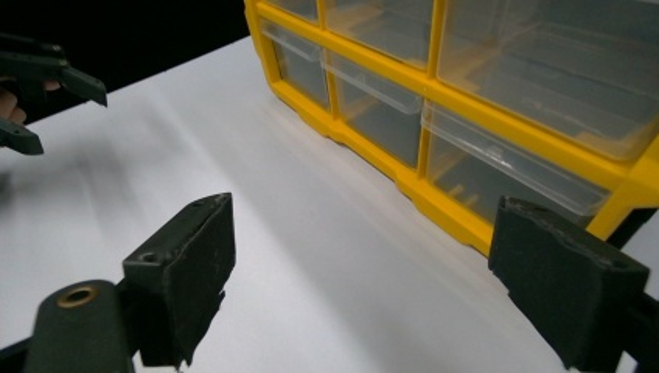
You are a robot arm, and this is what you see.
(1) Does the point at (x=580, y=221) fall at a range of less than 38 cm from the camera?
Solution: yes
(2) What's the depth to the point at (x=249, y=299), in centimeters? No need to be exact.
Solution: 26 cm
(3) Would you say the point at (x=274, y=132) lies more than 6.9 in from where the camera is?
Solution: yes
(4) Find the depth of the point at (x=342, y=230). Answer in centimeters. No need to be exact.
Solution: 30 cm
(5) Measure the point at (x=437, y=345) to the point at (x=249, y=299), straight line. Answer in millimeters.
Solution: 140 mm
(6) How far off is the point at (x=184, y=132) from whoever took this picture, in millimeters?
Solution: 429 mm
